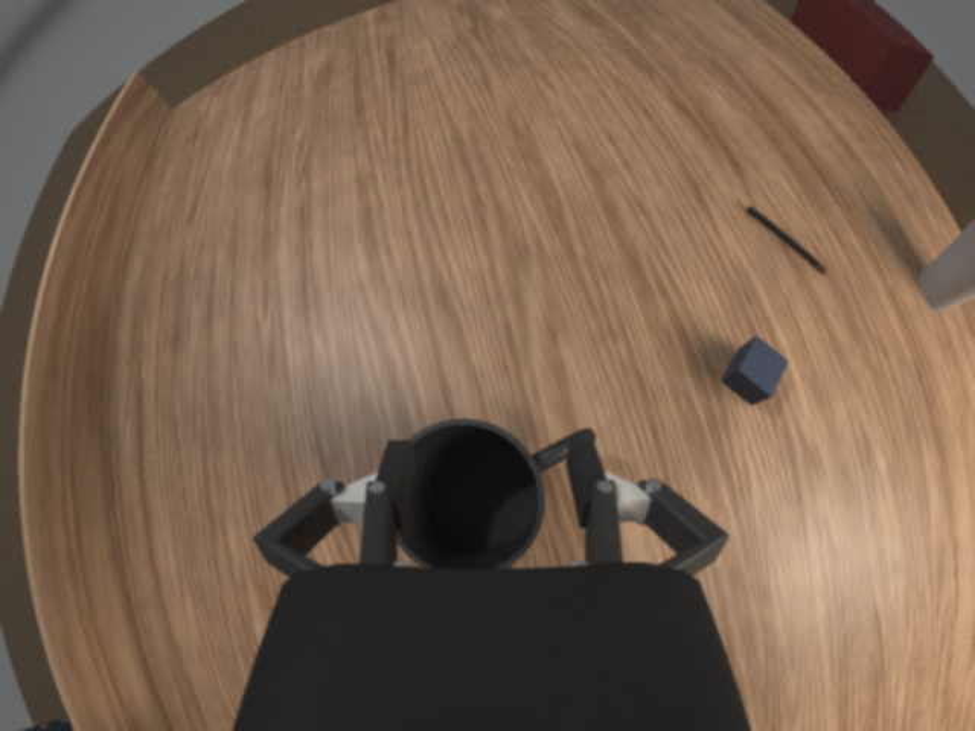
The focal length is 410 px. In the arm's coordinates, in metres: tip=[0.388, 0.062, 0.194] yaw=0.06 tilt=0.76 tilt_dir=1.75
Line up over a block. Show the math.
Block: at (754, 370)
Going straight down, the gripper lands at: (514, 465)
Gap right in the image ≈ 0.161 m
Gap up in the image ≈ 0.049 m
Image right, in the arm's axes = (cos(yaw), sin(yaw)) = (cos(0.06), sin(0.06)) = (0.998, 0.060)
Image up, in the arm's axes = (-sin(yaw), cos(yaw)) = (-0.060, 0.998)
Move = gap right × image right + gap up × image up = 0.161 × (0.998, 0.060) + 0.049 × (-0.060, 0.998) = (0.158, 0.059) m
Target = tip + move = (0.388, 0.062) + (0.158, 0.059) = (0.546, 0.121) m
Distance to move = √(0.158² + 0.059²) = 0.169 m
Already lined up (within 0.02 m)? 0.169 ≥ 0.02, so no
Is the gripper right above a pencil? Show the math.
Pencil: at (783, 236)
Going straight down, the gripper lands at: (514, 465)
Gap right in the image ≈ 0.240 m
Gap up in the image ≈ 0.171 m
Image right, in the arm's axes = (cos(yaw), sin(yaw)) = (cos(0.06), sin(0.06)) = (0.998, 0.060)
Image up, in the arm's axes = (-sin(yaw), cos(yaw)) = (-0.060, 0.998)
Move = gap right × image right + gap up × image up = 0.240 × (0.998, 0.060) + 0.171 × (-0.060, 0.998) = (0.229, 0.185) m
Target = tip + move = (0.388, 0.062) + (0.229, 0.185) = (0.617, 0.247) m
Distance to move = √(0.229² + 0.185²) = 0.294 m
Lined up (within 0.02 m)? 0.294 ≥ 0.02, so no
